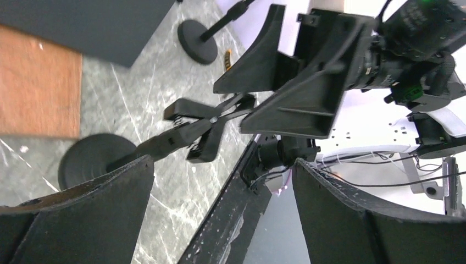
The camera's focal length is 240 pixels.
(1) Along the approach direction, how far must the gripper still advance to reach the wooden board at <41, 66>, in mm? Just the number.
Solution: 166
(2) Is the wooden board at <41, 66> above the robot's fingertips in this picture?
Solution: Yep.
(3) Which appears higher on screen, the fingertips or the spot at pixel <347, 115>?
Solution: The spot at pixel <347, 115>.
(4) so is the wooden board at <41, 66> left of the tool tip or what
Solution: Yep.
